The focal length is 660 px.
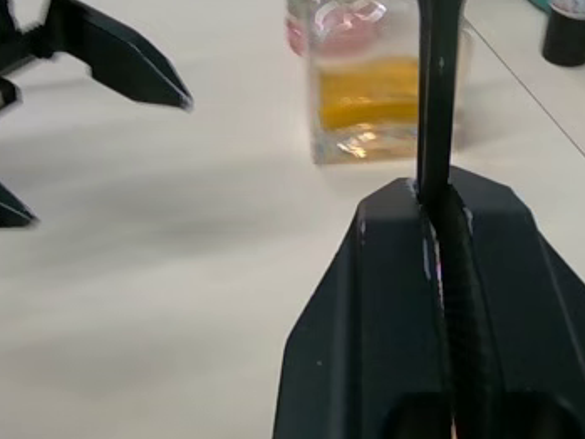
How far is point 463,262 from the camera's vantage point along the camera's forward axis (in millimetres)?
72

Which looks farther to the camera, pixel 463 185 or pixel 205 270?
pixel 205 270

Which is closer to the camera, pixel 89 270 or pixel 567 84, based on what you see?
pixel 89 270

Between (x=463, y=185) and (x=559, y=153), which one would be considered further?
(x=559, y=153)

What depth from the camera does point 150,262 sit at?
338 mm

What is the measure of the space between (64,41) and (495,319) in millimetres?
254

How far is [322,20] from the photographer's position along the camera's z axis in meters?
0.352

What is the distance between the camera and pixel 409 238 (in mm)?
74

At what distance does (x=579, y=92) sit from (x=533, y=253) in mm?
409

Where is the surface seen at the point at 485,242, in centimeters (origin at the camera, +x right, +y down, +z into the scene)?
(2.1, 0.2, 7.2)

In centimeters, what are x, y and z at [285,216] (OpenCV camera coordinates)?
(-0.3, -0.2, 35.9)

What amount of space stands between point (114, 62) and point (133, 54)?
0.042 ft

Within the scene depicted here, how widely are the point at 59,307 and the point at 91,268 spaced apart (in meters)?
0.024

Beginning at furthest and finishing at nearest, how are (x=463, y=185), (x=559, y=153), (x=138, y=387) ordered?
(x=559, y=153)
(x=138, y=387)
(x=463, y=185)

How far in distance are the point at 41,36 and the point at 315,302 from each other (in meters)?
0.236

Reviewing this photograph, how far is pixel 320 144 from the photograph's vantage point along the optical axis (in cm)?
38.1

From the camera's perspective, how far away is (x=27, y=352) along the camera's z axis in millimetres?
305

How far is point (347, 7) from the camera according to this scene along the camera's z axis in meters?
0.351

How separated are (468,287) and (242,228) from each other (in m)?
0.288

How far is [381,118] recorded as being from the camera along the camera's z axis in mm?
370

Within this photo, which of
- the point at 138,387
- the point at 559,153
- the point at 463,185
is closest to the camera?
the point at 463,185

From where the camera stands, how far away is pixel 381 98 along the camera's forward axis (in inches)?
14.44

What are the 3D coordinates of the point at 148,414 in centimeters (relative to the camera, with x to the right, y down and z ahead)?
(-5.7, 7.8, 28.3)
